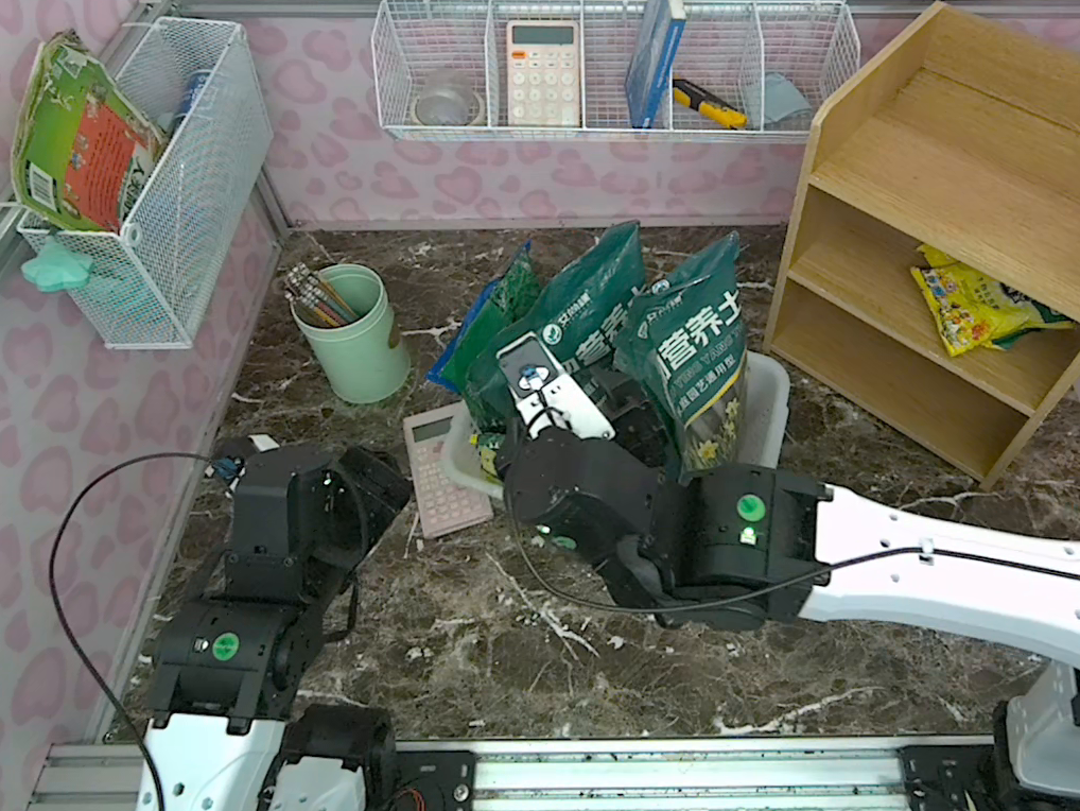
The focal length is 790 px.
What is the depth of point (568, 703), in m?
0.805
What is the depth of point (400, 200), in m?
1.240
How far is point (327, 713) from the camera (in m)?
0.679
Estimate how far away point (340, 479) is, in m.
0.644
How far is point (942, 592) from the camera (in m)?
0.415
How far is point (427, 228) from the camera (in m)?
1.239
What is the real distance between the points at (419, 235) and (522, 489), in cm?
85.4
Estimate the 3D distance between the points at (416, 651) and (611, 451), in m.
0.544
